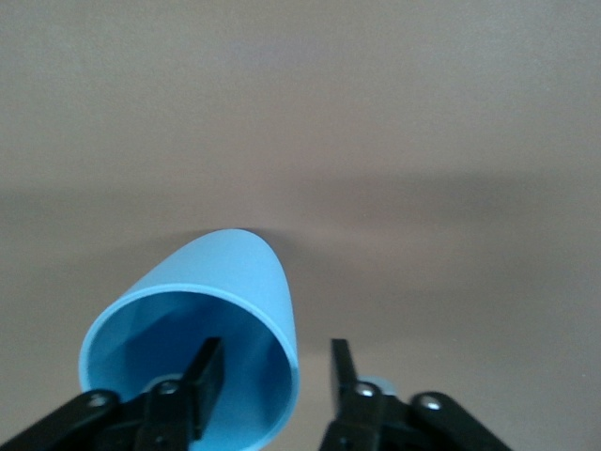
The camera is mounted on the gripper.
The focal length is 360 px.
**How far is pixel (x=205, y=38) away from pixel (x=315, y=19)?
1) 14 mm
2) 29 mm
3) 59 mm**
3)

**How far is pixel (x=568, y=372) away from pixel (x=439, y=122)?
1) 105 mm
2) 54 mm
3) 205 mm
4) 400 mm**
3)

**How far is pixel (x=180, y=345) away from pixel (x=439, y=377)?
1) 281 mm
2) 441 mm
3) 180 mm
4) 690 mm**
3)

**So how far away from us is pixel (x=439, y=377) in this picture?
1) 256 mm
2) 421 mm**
1)

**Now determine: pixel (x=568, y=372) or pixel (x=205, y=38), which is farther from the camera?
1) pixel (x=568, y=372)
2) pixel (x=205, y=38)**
1)

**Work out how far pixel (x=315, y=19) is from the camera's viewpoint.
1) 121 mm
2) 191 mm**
2)

